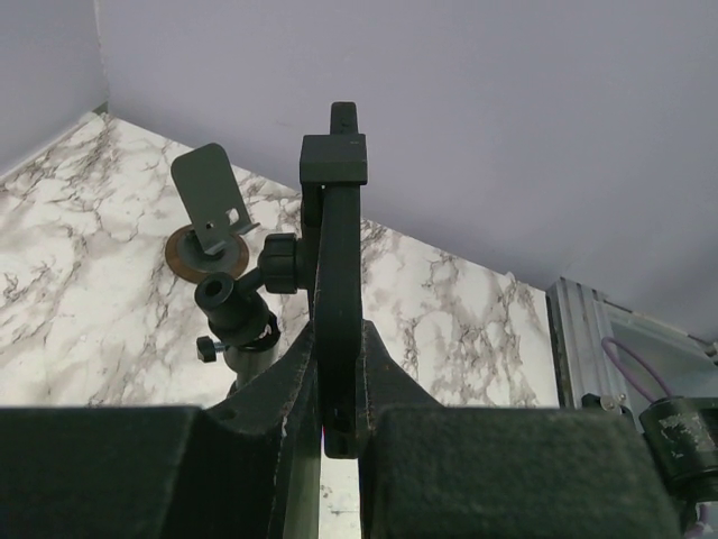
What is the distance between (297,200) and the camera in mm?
631

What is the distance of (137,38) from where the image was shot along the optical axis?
0.570m

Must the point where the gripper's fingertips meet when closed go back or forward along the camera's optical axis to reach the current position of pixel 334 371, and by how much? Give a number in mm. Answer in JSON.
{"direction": "back", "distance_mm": 41}

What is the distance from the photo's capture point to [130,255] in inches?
18.95

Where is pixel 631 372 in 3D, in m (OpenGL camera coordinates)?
(0.388, -0.140, -0.630)

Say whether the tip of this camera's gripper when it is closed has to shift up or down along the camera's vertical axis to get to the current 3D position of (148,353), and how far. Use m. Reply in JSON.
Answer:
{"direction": "down", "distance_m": 0.056}

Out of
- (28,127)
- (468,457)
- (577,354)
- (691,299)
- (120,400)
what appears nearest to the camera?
(468,457)

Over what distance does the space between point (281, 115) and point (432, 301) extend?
1.081 ft

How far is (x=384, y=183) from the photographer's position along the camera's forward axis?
650 millimetres

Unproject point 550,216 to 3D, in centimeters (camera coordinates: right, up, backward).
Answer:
(27.2, 8.5, -63.5)

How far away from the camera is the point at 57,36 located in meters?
0.509

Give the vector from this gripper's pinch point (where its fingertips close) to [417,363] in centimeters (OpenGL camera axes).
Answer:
(7.2, -8.5, -36.9)

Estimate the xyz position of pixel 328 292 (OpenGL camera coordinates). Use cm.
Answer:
(-0.9, -0.5, -11.7)

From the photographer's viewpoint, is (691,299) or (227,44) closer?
(227,44)

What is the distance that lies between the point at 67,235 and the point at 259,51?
315mm

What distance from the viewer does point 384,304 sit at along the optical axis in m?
0.560

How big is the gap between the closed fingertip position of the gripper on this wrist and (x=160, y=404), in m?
0.316

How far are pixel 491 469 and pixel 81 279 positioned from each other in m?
0.509

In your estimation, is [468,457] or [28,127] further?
[28,127]

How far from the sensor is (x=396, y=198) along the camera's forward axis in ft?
2.176

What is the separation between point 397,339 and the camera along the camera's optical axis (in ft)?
1.739

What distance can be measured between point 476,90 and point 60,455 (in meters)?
0.577

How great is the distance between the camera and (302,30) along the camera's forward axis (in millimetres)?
524

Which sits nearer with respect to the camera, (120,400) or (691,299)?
(120,400)

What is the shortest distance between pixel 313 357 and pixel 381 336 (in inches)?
16.61

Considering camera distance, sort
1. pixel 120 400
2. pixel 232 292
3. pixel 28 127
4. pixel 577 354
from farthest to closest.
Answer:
pixel 577 354, pixel 28 127, pixel 120 400, pixel 232 292

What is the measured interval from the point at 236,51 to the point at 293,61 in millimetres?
76
